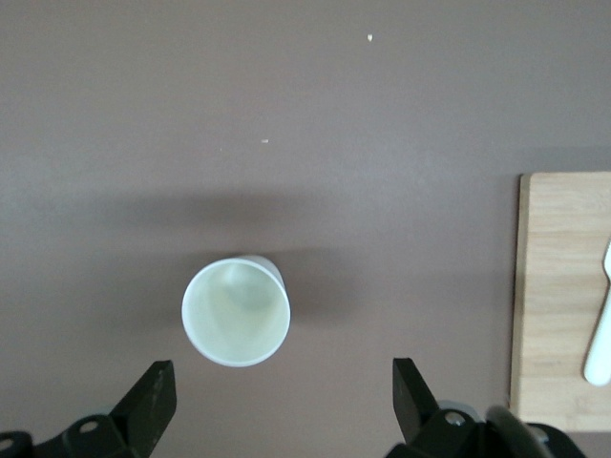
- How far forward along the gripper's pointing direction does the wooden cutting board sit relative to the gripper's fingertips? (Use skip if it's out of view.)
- 6.2 in
